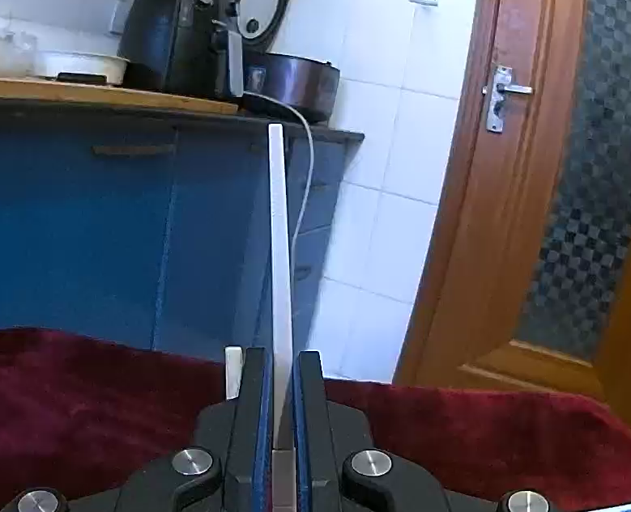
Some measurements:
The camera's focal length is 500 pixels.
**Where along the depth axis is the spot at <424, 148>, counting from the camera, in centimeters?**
133.6cm

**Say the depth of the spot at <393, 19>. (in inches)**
50.9in

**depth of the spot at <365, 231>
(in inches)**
56.8in

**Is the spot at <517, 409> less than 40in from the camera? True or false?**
true

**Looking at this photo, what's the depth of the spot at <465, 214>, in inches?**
51.2in

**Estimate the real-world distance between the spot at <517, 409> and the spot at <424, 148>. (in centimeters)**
101.8cm

